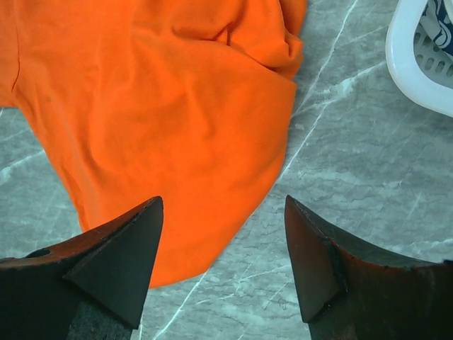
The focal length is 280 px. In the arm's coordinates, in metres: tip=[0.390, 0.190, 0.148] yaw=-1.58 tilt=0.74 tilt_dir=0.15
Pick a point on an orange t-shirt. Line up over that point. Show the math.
Orange t-shirt: pixel (163, 120)
Spot straight below the gripper: (246, 169)
Gap right in the image ≈ -0.078 m
Gap up in the image ≈ 0.045 m
Image right, in the arm's axes = (cos(yaw), sin(yaw)) = (cos(-1.58), sin(-1.58)) = (-0.009, -1.000)
Image up, in the arm's axes = (-sin(yaw), cos(yaw)) = (1.000, -0.009)
Move = gap right × image right + gap up × image up = -0.078 × (-0.009, -1.000) + 0.045 × (1.000, -0.009) = (0.046, 0.078) m
Target = tip + move = (0.390, 0.190) + (0.046, 0.078) = (0.436, 0.268) m
Length of the move = √(0.046² + 0.078²) = 0.091 m
Lined up before moving (within 0.02 m)? 0.091 ≥ 0.02, so no
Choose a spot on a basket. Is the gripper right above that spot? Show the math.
Basket: pixel (410, 64)
Spot straight below the gripper: (246, 169)
Gap right in the image ≈ 0.101 m
Gap up in the image ≈ 0.075 m
Image right, in the arm's axes = (cos(yaw), sin(yaw)) = (cos(-1.58), sin(-1.58)) = (-0.009, -1.000)
Image up, in the arm's axes = (-sin(yaw), cos(yaw)) = (1.000, -0.009)
Move = gap right × image right + gap up × image up = 0.101 × (-0.009, -1.000) + 0.075 × (1.000, -0.009) = (0.074, -0.102) m
Target = tip + move = (0.390, 0.190) + (0.074, -0.102) = (0.464, 0.088) m
Length of the move = √(0.074² + (-0.102)²) = 0.126 m
Lined up (within 0.02 m)? 0.126 ≥ 0.02, so no
